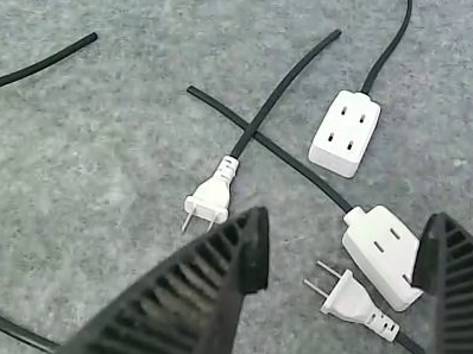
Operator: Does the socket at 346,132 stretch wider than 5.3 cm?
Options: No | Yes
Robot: No
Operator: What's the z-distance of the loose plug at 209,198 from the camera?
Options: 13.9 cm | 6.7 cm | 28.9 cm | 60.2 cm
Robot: 28.9 cm
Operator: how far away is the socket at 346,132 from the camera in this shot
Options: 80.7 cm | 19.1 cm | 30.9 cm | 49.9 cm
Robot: 30.9 cm
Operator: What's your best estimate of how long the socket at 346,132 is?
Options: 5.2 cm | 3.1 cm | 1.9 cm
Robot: 5.2 cm
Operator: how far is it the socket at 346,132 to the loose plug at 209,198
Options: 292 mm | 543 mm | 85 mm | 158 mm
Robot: 85 mm
